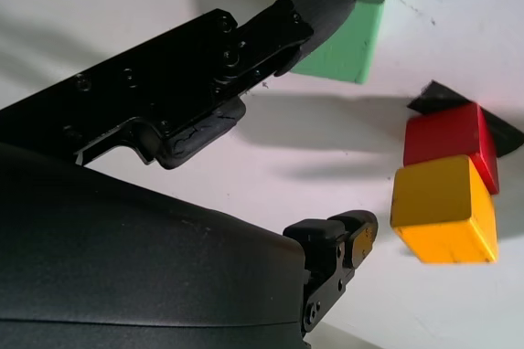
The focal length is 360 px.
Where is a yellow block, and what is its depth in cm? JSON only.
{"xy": [443, 209], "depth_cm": 20.0}
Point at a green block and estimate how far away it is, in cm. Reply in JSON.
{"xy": [343, 58], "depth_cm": 19.0}
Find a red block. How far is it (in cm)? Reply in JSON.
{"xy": [453, 132], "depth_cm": 23.2}
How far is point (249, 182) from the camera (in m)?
0.389
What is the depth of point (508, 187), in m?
0.288
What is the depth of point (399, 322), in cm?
56.2
